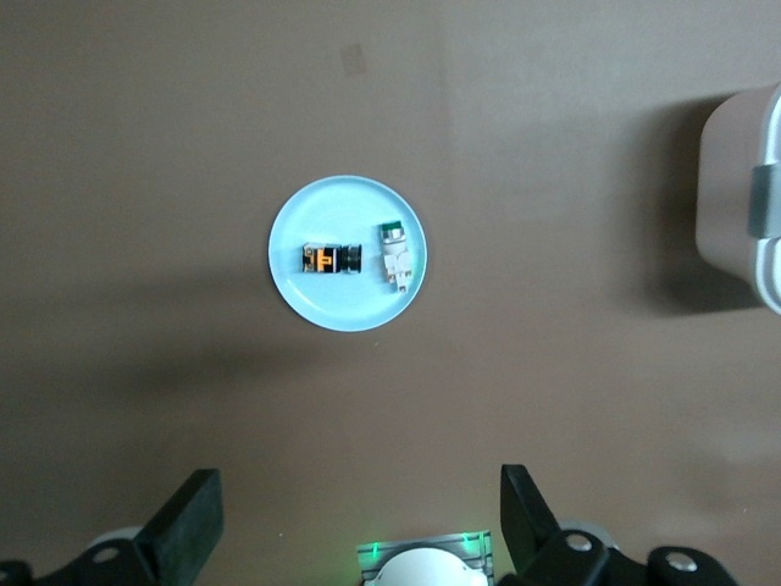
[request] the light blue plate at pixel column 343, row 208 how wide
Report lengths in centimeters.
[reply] about 18.5 cm
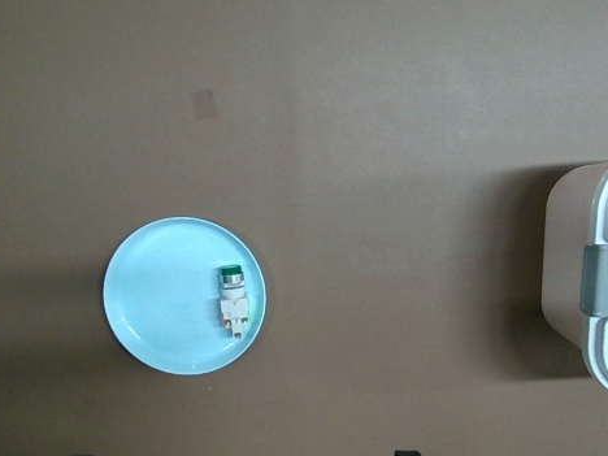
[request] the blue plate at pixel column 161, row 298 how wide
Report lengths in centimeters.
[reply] about 18.3 cm
